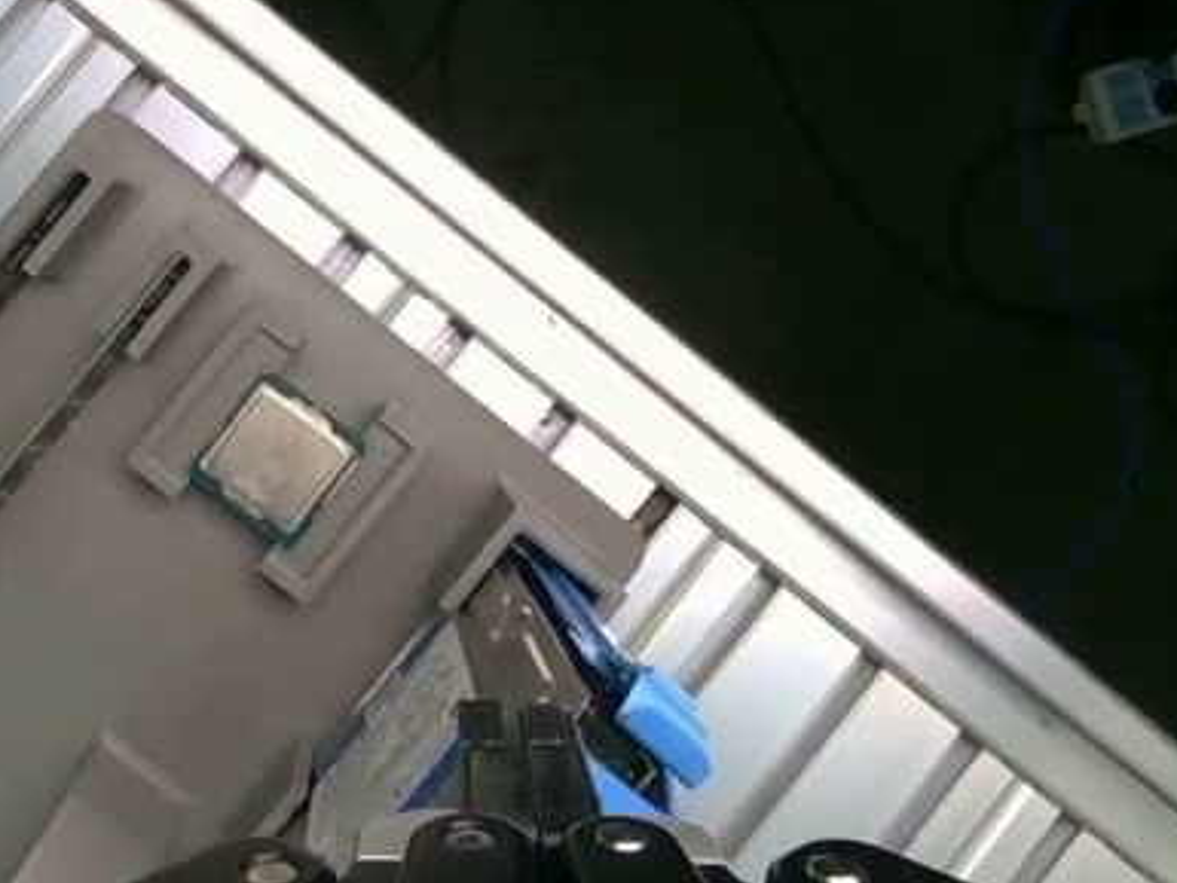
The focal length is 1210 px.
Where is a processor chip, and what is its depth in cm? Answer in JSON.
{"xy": [282, 456], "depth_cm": 33.7}
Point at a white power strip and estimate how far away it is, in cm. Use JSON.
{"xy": [1129, 93], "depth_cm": 120.2}
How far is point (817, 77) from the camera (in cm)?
120.2
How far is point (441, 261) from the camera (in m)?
0.361
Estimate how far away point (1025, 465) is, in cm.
120.6
